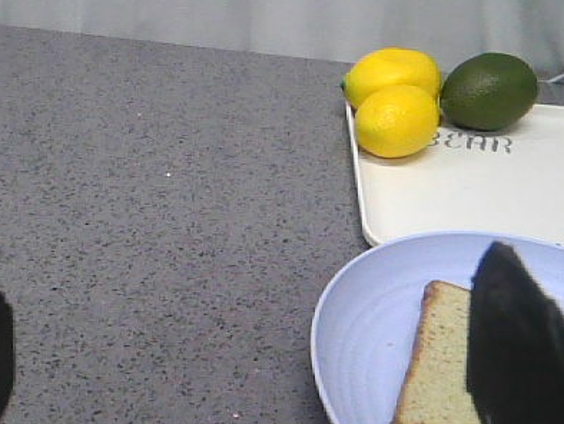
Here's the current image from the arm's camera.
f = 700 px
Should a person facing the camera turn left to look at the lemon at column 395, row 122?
Yes.
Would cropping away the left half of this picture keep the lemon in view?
Yes.
